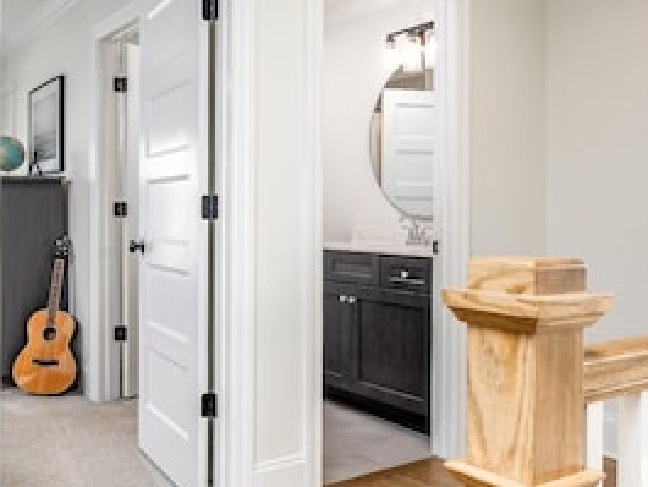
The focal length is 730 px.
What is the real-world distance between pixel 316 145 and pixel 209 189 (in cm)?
44

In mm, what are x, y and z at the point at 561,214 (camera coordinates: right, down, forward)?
(1112, -145, 3553)

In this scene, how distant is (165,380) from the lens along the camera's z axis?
2.97m

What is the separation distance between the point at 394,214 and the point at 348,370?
0.97m

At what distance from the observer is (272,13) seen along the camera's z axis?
2587 millimetres

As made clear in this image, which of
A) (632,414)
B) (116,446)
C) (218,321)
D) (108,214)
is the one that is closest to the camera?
(632,414)

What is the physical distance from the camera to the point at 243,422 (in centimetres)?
256

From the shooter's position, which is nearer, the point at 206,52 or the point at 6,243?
the point at 206,52

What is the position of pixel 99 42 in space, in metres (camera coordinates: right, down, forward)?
(-1.27, -1.12, 3.96)

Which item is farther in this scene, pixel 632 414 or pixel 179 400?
pixel 179 400

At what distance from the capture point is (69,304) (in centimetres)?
443

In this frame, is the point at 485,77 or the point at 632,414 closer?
the point at 632,414

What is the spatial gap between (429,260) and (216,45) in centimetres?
149

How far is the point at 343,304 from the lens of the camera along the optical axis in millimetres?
4028

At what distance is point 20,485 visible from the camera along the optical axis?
111 inches

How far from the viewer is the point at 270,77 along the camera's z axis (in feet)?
8.50

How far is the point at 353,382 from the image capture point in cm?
397

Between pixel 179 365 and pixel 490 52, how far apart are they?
1949 mm

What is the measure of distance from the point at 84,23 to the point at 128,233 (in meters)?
1.27

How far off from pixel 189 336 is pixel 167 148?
2.58ft

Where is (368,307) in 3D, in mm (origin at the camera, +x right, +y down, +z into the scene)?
(219, 329, 3877)

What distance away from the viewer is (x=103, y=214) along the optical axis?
13.3ft

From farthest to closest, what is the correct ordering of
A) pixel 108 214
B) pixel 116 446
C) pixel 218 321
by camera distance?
pixel 108 214
pixel 116 446
pixel 218 321
